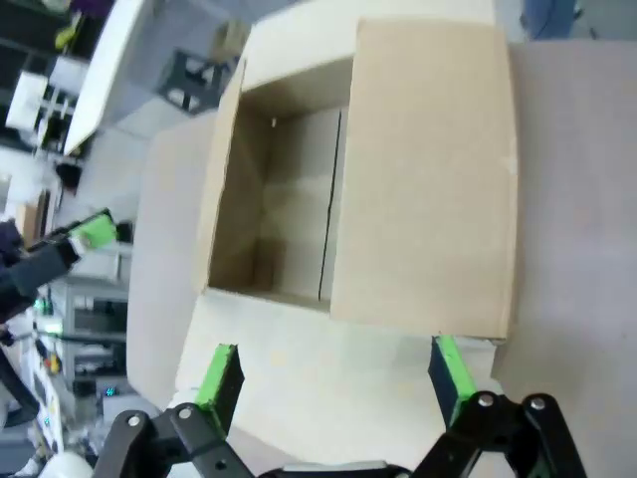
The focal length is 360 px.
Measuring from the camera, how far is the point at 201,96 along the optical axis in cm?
197.1

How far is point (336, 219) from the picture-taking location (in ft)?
1.422

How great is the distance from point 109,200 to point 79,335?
173.8 cm

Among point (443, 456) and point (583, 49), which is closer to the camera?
point (443, 456)

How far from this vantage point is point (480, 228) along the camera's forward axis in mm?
228

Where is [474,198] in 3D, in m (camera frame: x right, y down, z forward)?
(0.105, -0.034, 0.230)

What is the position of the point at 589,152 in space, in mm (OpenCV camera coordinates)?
(260, -91, 270)

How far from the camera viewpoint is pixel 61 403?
1623 millimetres

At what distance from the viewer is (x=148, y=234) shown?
722mm

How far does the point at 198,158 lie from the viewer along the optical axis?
63.6 cm

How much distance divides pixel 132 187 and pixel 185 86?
4.018ft

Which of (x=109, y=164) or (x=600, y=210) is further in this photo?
(x=109, y=164)

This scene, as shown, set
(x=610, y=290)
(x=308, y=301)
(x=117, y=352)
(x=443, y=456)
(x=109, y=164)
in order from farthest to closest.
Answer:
(x=109, y=164), (x=117, y=352), (x=308, y=301), (x=610, y=290), (x=443, y=456)

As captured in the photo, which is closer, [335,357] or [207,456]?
[207,456]

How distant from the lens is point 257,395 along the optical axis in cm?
33.0

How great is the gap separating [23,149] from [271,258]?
4.838m

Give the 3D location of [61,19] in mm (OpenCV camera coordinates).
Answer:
(-3835, -3372, 3500)

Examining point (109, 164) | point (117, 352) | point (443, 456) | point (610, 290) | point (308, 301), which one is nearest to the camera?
point (443, 456)

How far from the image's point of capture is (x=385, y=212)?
24.4cm

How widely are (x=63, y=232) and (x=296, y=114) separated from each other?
0.341 metres

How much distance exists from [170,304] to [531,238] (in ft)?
1.973

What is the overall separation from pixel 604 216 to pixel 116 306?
2.380 meters

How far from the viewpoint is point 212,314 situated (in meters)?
0.401
